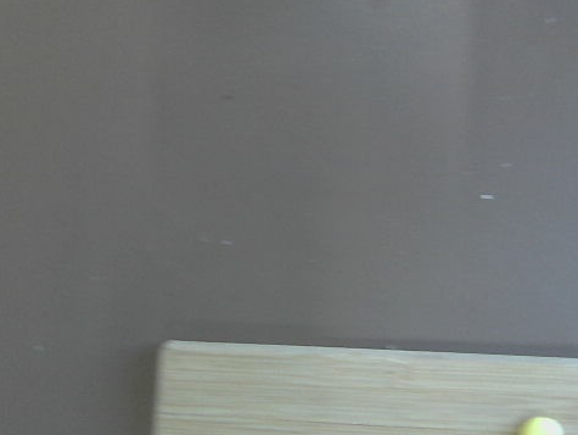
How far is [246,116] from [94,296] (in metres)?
0.152

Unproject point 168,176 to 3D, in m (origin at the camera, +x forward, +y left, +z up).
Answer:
(0.367, 0.078, 0.027)

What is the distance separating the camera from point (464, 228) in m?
0.349

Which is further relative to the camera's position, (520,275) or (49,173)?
(49,173)

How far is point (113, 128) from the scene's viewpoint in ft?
1.214

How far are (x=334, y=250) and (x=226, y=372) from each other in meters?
0.099

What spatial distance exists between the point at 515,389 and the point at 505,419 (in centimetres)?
1.9

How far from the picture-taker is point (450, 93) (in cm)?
35.1

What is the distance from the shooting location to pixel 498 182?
1.141 feet

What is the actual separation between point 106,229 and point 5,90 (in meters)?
0.114

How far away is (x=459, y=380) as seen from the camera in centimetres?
33.4

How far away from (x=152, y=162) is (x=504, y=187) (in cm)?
22.5

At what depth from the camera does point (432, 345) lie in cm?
35.0

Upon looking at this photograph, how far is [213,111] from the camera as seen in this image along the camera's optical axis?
0.364 meters

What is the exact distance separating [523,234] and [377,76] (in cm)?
13.6

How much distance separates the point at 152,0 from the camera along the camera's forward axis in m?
0.368

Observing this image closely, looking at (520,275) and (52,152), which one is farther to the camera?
(52,152)

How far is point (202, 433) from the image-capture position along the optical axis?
34.6 centimetres

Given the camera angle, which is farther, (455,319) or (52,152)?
(52,152)

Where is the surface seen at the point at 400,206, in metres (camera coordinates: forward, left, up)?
(0.353, -0.071, 0.007)

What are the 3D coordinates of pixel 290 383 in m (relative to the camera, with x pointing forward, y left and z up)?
(0.342, -0.001, -0.100)
